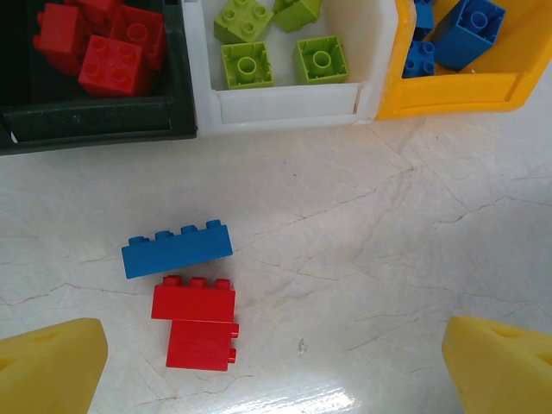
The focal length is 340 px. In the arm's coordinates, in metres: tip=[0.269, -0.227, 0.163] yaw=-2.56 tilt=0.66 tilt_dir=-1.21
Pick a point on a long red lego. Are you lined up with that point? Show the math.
Long red lego: at (196, 302)
Going straight down, the gripper lands at: (237, 297)
Gap right in the image ≈ -0.026 m
Gap up in the image ≈ 0.000 m
Image right, in the arm's axes = (cos(yaw), sin(yaw)) = (cos(-2.56), sin(-2.56)) = (-0.836, -0.549)
Image up, in the arm's axes = (-sin(yaw), cos(yaw)) = (0.549, -0.836)
Move = gap right × image right + gap up × image up = -0.026 × (-0.836, -0.549) + 0.000 × (0.549, -0.836) = (0.022, 0.014) m
Goal = tip + move = (0.269, -0.227) + (0.022, 0.014) = (0.291, -0.213) m
Length of the move = √(0.022² + 0.014²) = 0.026 m
Lined up (within 0.02 m)? 0.026 ≥ 0.02, so no
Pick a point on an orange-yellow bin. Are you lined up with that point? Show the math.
Orange-yellow bin: at (501, 79)
Going straight down, the gripper lands at: (237, 297)
Gap right in the image ≈ 0.175 m
Gap up in the image ≈ 0.146 m
Image right, in the arm's axes = (cos(yaw), sin(yaw)) = (cos(-2.56), sin(-2.56)) = (-0.836, -0.549)
Image up, in the arm's axes = (-sin(yaw), cos(yaw)) = (0.549, -0.836)
Move = gap right × image right + gap up × image up = 0.175 × (-0.836, -0.549) + 0.146 × (0.549, -0.836) = (-0.066, -0.218) m
Goal = tip + move = (0.269, -0.227) + (-0.066, -0.218) = (0.203, -0.445) m
Length of the move = √((-0.066)² + (-0.218)²) = 0.228 m
Lined up (within 0.02 m)? 0.228 ≥ 0.02, so no
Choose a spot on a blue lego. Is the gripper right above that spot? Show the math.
Blue lego: at (147, 256)
Going straight down, the gripper lands at: (237, 297)
Gap right in the image ≈ -0.055 m
Gap up in the image ≈ 0.027 m
Image right, in the arm's axes = (cos(yaw), sin(yaw)) = (cos(-2.56), sin(-2.56)) = (-0.836, -0.549)
Image up, in the arm's axes = (-sin(yaw), cos(yaw)) = (0.549, -0.836)
Move = gap right × image right + gap up × image up = -0.055 × (-0.836, -0.549) + 0.027 × (0.549, -0.836) = (0.061, 0.008) m
Goal = tip + move = (0.269, -0.227) + (0.061, 0.008) = (0.330, -0.219) m
Length of the move = √(0.061² + 0.008²) = 0.062 m
Lined up (within 0.02 m)? 0.062 ≥ 0.02, so no
